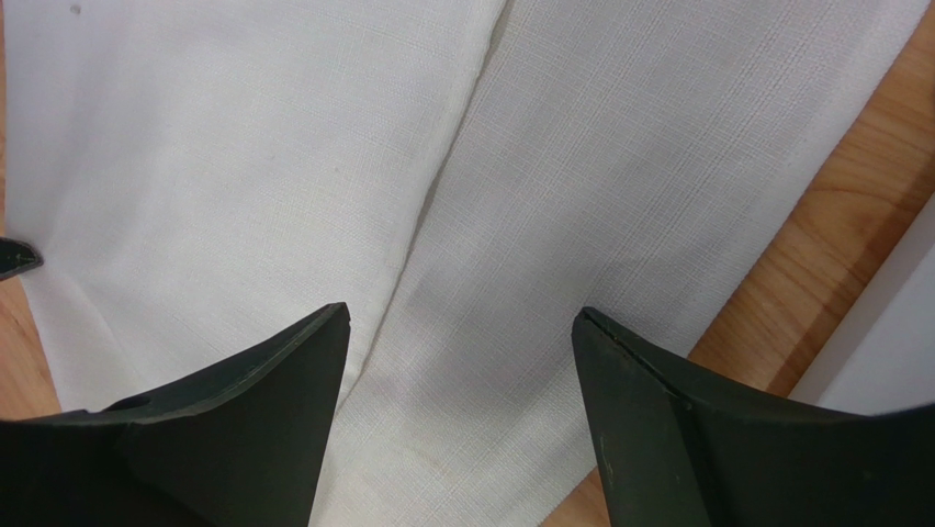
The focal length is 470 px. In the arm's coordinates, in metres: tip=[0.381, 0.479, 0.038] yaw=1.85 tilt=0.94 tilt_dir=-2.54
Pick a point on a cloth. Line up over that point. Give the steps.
Cloth: pixel (238, 134)
Going straight down, the gripper lands at: (481, 309)
Error right in the image ≈ -0.113 m
Error up in the image ≈ 0.073 m
Image right, in the arm's axes = (cos(yaw), sin(yaw)) = (cos(1.85), sin(1.85)) = (-0.276, 0.961)
Image up, in the arm's axes = (-sin(yaw), cos(yaw)) = (-0.961, -0.276)
Move = error right × image right + error up × image up = -0.113 × (-0.276, 0.961) + 0.073 × (-0.961, -0.276) = (-0.039, -0.129) m
Target = tip + move = (0.381, 0.479) + (-0.039, -0.129) = (0.342, 0.350) m
Length of the move = √((-0.039)² + (-0.129)²) = 0.135 m
Already lined up (within 0.02 m)? 0.135 ≥ 0.02, so no
